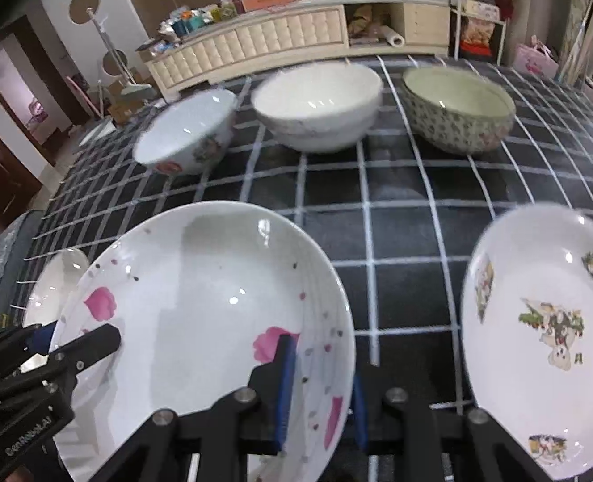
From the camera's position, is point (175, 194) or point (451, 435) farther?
point (175, 194)

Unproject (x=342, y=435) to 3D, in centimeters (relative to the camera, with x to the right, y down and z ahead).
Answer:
(2.4, 10.8, 12.3)

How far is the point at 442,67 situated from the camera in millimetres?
206

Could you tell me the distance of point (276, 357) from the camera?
9.8 cm

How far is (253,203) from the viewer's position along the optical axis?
0.745 feet

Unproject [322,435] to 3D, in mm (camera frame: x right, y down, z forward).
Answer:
(9, 74, 85)

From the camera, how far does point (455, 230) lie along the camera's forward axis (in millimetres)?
172

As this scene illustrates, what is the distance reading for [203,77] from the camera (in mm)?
1363

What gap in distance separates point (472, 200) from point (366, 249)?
0.321 feet

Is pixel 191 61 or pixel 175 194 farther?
pixel 191 61

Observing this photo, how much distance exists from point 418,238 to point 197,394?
173 mm

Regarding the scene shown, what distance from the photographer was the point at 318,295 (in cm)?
12.4

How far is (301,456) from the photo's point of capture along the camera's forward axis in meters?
0.085

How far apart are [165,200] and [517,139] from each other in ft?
1.257

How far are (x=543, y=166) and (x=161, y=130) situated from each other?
16.00 inches

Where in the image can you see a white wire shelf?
(479, 17)

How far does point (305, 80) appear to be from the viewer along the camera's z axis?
24.3cm

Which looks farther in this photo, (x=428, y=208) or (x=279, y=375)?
(x=428, y=208)
